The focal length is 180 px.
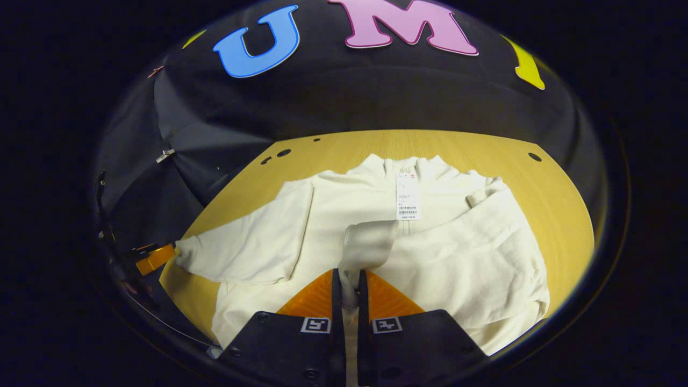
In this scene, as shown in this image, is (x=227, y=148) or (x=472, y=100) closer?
(x=472, y=100)

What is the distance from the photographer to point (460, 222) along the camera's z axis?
20.3cm

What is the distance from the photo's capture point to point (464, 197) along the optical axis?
0.795 feet

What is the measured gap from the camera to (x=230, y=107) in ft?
1.612

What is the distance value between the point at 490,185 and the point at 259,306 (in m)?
0.424

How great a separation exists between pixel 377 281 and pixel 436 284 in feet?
0.306

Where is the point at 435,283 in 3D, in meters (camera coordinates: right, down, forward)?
(0.099, 0.107, 0.149)

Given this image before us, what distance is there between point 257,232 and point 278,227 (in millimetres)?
43

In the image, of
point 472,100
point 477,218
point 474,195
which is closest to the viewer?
point 477,218

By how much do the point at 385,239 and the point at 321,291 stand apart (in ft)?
0.281

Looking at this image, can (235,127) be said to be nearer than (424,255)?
No

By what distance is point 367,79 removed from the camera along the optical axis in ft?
1.240

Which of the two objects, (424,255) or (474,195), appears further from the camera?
(474,195)

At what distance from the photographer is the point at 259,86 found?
16.39 inches

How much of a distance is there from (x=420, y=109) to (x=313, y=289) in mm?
563

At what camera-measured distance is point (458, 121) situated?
0.420 m

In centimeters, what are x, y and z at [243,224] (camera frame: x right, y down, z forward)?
(-20.3, 5.9, 29.8)

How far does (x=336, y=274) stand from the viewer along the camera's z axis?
12.5 cm

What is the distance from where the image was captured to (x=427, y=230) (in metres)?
0.215

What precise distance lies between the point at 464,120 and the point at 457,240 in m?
0.479

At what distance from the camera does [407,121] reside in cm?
49.1

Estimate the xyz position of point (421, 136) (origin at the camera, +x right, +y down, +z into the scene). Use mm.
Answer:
(236, -215, 461)

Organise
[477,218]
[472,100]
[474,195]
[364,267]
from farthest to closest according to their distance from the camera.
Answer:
1. [472,100]
2. [474,195]
3. [477,218]
4. [364,267]
